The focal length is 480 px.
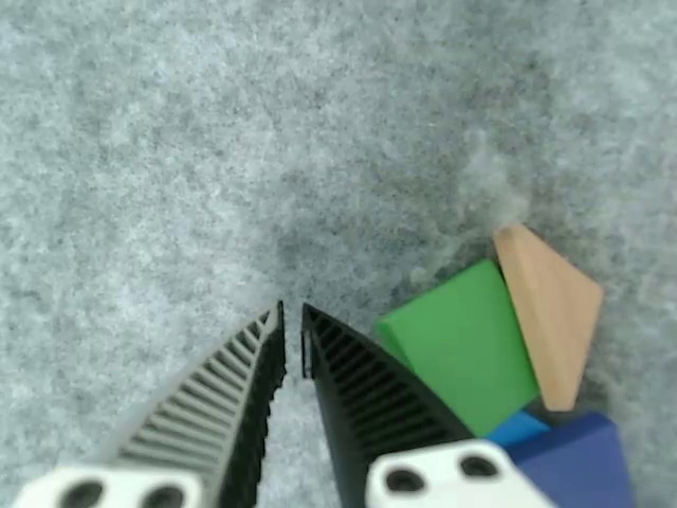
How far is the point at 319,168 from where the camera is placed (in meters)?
0.123

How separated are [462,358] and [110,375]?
9.0 centimetres

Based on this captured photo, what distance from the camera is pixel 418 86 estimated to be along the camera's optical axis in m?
0.121

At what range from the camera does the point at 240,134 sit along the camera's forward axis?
0.123 metres

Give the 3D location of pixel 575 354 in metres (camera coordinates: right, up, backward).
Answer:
(0.057, -0.024, -0.110)

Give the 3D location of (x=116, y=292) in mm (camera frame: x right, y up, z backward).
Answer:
(-55, -11, -125)

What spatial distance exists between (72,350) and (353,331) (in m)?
0.075

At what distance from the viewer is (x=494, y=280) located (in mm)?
115

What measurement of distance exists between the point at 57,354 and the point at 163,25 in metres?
0.089

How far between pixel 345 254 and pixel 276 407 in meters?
0.045

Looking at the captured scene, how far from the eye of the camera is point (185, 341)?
12.6cm

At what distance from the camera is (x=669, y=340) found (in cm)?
12.7

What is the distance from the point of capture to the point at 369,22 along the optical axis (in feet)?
0.394

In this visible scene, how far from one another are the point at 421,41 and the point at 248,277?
7.4 cm

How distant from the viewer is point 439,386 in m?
0.110

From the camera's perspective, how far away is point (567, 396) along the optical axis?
10.8 cm

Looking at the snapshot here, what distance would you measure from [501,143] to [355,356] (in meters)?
0.065

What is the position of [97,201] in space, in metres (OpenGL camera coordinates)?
(-0.059, 0.012, -0.123)
